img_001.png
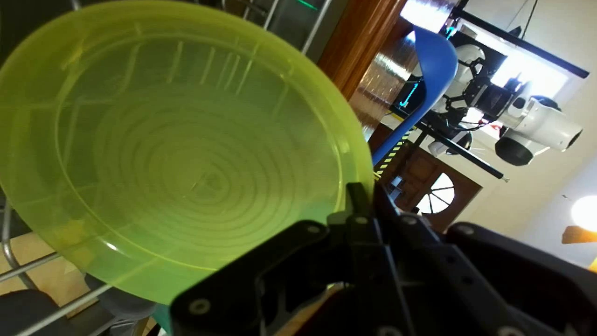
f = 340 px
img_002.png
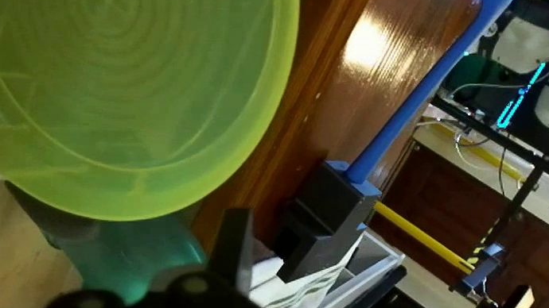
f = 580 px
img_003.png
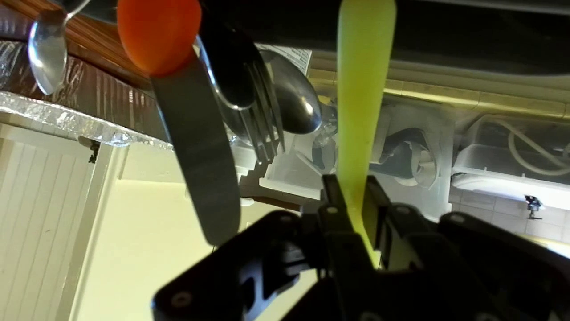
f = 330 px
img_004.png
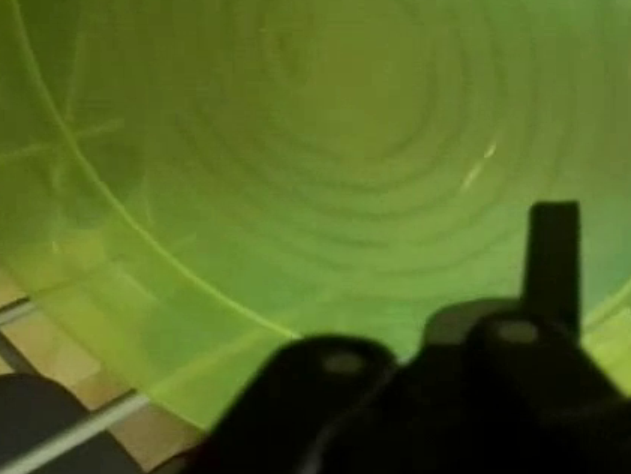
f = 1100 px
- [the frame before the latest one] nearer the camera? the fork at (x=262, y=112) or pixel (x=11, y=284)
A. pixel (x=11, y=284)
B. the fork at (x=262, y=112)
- B.
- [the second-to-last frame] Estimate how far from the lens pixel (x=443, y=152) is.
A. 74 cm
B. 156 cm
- A.
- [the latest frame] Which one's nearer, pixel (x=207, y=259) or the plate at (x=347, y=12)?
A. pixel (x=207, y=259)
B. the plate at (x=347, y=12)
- B.
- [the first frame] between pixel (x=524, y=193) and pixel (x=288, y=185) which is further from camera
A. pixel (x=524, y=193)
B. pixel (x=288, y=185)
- A.
